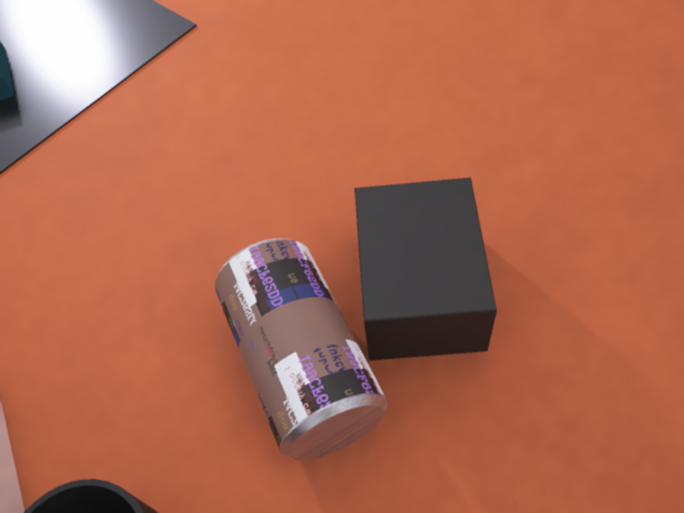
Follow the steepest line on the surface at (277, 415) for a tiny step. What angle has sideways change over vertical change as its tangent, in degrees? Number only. 37
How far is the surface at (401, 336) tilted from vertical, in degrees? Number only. 0
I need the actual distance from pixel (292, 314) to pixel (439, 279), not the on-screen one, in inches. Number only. 3.5
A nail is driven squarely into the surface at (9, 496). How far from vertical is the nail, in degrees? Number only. 90
